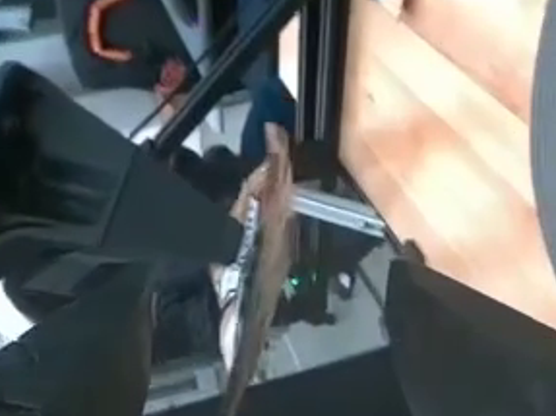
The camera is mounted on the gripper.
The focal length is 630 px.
Measured from the camera, the surface at 398,246 is 23.6 in away.
The range from the camera to the surface at 111,221 is 6.7 in.
From where the picture was taken, the surface at 113,316 is about 3.1 in away.
Looking through the camera, the surface at 111,49 is about 82.1 in away.
From the viewpoint of this photo, the surface at 93,339 is 2.8 in away.
Between the surface at 216,103 and the surface at 142,194, the one that lies farther from the camera is the surface at 216,103.
